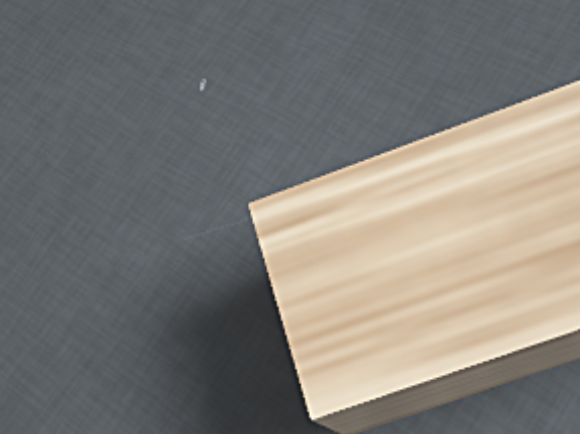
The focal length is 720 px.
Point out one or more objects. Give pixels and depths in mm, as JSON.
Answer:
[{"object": "block", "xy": [490, 253], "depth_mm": 157}]

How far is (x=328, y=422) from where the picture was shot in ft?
0.54

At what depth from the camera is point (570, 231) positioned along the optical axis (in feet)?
0.51

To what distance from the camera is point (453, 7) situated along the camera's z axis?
0.778ft

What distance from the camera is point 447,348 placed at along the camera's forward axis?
15.2 cm

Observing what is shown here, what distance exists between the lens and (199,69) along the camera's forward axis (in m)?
0.25

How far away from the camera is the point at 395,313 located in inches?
6.20

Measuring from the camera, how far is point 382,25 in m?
0.24

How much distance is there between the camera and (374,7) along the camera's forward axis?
0.24 metres
